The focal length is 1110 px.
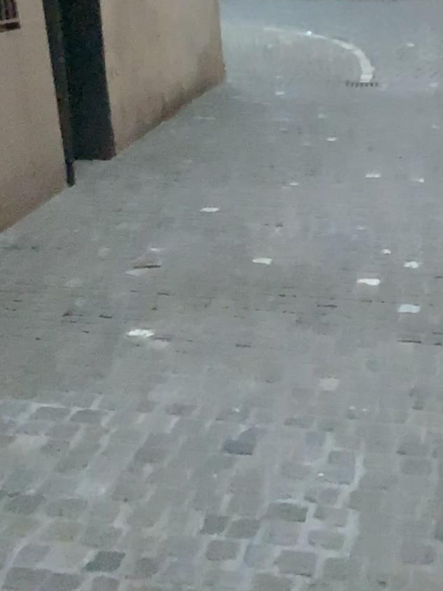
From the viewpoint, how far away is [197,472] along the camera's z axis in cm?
302

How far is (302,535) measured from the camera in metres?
2.67

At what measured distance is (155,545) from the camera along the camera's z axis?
2.64m

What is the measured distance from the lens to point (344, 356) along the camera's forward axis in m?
3.84

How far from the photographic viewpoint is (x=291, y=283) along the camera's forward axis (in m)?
4.69

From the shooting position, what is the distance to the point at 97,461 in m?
3.10

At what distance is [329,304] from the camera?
441cm

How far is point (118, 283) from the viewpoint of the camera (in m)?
4.77

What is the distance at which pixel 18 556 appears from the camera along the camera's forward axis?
262cm
